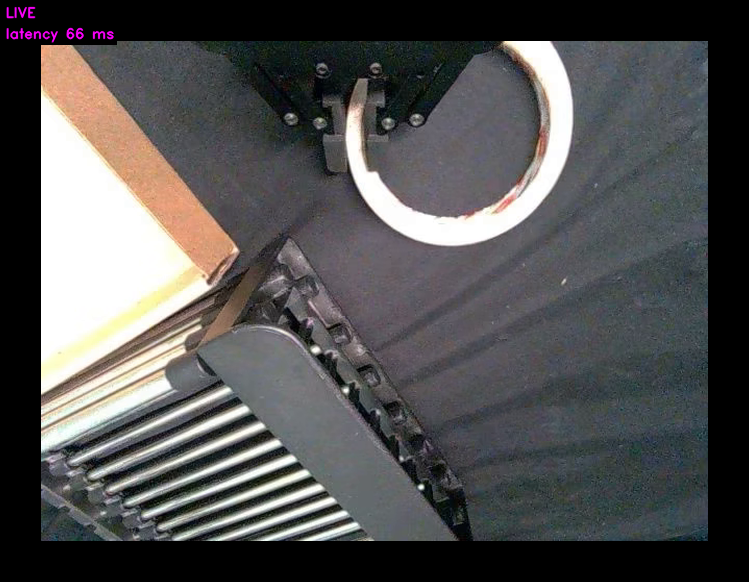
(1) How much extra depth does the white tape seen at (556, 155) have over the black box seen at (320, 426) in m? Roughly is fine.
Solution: 0.04 meters
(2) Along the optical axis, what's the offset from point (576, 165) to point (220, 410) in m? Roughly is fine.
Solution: 0.06 meters
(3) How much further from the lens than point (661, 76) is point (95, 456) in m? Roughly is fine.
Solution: 0.09 meters
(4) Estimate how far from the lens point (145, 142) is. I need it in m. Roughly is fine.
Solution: 0.18 meters
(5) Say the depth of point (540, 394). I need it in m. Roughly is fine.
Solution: 0.25 meters
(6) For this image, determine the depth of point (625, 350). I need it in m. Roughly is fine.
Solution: 0.24 meters
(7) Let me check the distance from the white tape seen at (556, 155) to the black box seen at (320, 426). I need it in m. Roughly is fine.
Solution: 0.15 meters
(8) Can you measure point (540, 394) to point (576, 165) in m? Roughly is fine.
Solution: 0.14 meters
